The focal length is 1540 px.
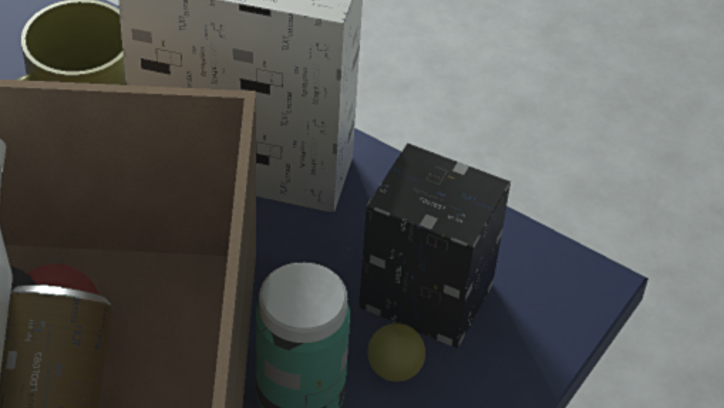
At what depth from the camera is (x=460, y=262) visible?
103.5 cm

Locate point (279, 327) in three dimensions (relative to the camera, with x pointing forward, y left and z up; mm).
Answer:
(973, 52, -78)

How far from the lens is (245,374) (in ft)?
3.541

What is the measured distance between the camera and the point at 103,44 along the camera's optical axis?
122.3 centimetres

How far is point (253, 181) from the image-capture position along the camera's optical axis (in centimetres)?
106.3

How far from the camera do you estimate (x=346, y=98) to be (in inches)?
44.07

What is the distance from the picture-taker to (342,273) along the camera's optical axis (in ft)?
3.751

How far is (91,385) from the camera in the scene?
95.6 cm

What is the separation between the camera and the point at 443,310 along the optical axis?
1.080 metres

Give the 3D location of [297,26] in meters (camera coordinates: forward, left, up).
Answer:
(1.047, 0.044, 0.121)

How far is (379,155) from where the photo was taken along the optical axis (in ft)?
4.016
